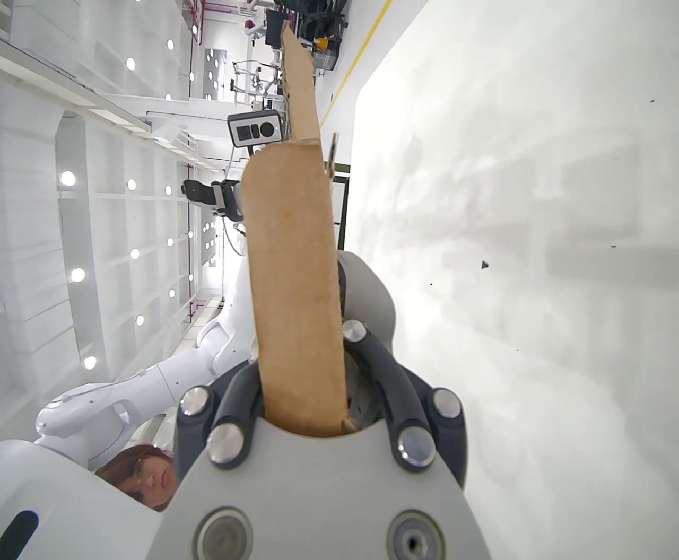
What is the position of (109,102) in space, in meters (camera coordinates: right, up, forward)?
(-3.317, 2.571, 3.581)

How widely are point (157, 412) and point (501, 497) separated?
0.546 m

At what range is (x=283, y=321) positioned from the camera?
0.238 ft

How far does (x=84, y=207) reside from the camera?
3.837 meters

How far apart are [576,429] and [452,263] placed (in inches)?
6.83

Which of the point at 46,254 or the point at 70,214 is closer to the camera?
the point at 46,254

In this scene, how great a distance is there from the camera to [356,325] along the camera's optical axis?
3.80 inches

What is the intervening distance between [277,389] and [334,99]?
444.1cm

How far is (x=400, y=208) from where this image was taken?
399mm

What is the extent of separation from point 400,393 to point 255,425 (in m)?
0.040

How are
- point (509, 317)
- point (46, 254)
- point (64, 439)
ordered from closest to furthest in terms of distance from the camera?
point (509, 317) → point (64, 439) → point (46, 254)

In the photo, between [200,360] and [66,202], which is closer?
[200,360]

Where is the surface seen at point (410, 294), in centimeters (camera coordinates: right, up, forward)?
(11.8, -3.4, 36.4)

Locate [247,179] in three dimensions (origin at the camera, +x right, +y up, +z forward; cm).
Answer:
(-2.3, 2.6, 7.1)

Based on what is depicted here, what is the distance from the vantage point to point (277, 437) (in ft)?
0.198

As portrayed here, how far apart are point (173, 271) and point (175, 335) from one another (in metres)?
1.573

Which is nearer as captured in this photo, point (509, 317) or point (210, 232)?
point (509, 317)

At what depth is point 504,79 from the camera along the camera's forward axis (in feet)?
0.667

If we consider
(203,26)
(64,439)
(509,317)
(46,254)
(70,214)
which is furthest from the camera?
(203,26)

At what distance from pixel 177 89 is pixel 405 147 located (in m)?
7.503

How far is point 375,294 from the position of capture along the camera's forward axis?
11.4 cm

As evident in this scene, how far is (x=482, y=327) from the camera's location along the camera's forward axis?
231 mm

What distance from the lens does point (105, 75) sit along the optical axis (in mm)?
3718
